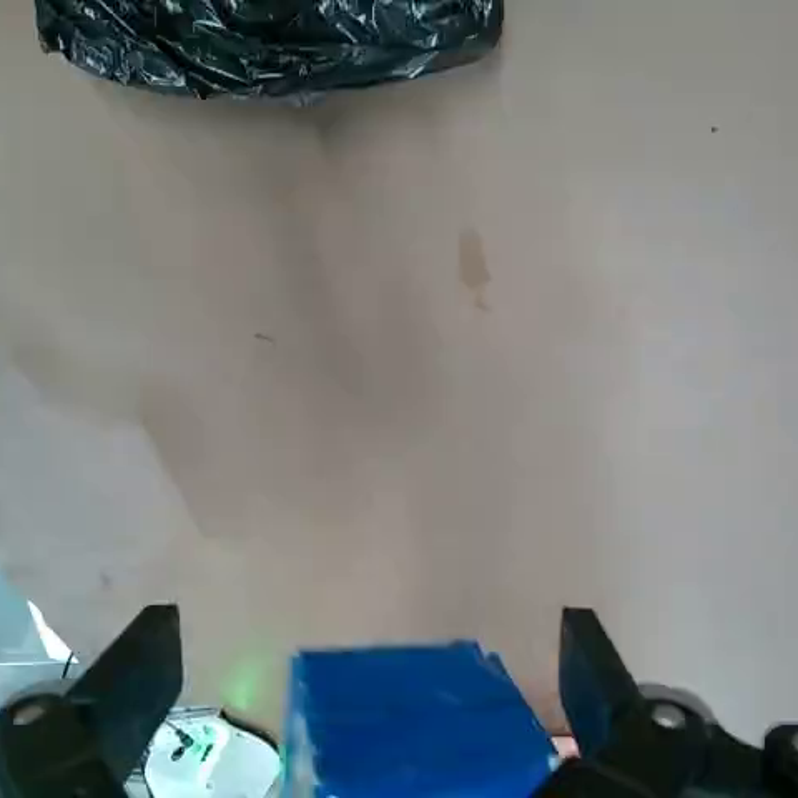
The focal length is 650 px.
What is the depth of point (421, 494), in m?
0.66
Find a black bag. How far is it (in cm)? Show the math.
Location: (245, 49)
Opposite edges: (45, 49), (491, 49)
Span in the image = 491 - 45 = 446 px
True span: about 29.0 cm
Distance from the camera = focal length * true span / span in the image = 650 * 29.0 / 446 = 42.3 cm
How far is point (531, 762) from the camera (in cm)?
13.8
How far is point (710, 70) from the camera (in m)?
0.42
